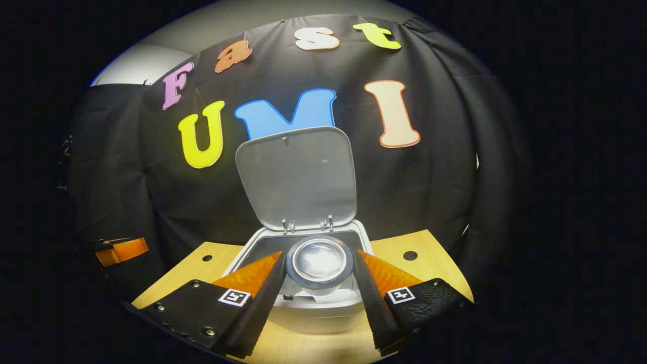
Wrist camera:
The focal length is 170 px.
### I'd like to know how much farther the spot at (207, 200) is than the spot at (383, 285) from where the camera is.
48.7cm

### Tell me if the spot at (257, 218) is beyond 28cm from the camera.
yes

### I'd like to know the distance between the spot at (207, 200) and the spot at (206, 209).
4.7cm

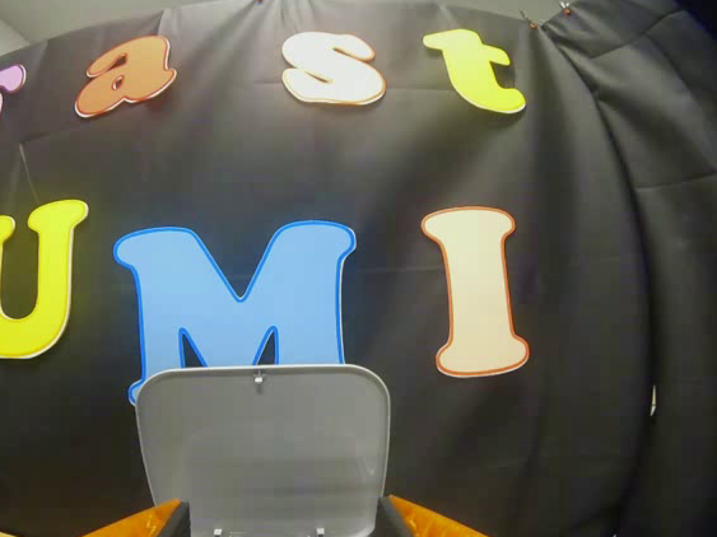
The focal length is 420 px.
### I'd like to know how much farther the spot at (425, 340) is than the spot at (233, 493) from where the camera is.
31.9cm

### Tell me if the spot at (475, 46) is beyond 100cm from the camera.
no

### I'd like to know the distance between the spot at (496, 484) and the spot at (222, 183).
70.5cm

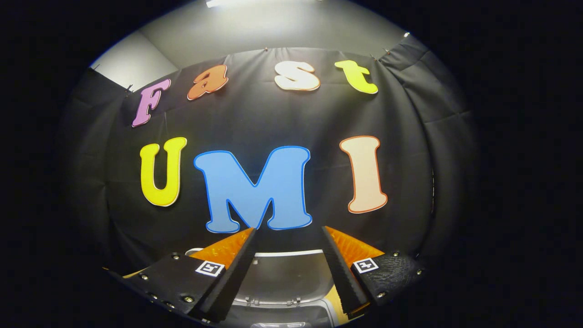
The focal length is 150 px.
### I'd like to know how much farther the spot at (319, 77) is than the spot at (259, 165) from where the camera is.
7.6cm

### Tell me if the spot at (327, 117) is beyond 21cm from the camera.
yes

### I'd like to know the distance between the spot at (268, 204) and the spot at (259, 165).
12.8cm

